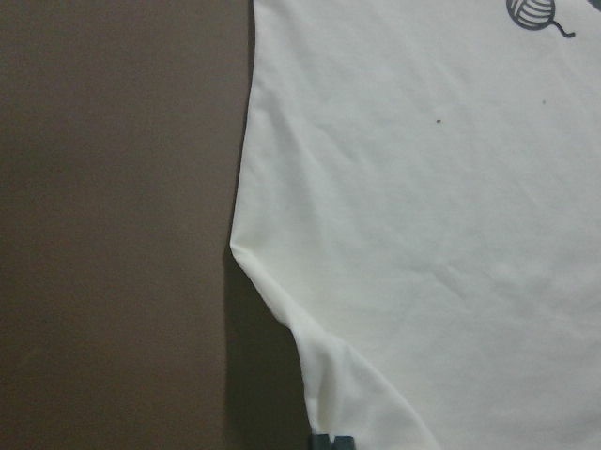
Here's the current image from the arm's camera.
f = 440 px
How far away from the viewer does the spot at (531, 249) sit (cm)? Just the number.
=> 22.1
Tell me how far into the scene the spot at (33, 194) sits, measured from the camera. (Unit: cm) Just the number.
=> 18.4
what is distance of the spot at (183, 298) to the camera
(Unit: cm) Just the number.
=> 18.6
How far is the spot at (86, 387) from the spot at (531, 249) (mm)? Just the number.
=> 214
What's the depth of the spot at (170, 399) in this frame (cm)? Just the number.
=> 17.6
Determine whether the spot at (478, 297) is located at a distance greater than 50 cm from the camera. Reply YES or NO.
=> NO
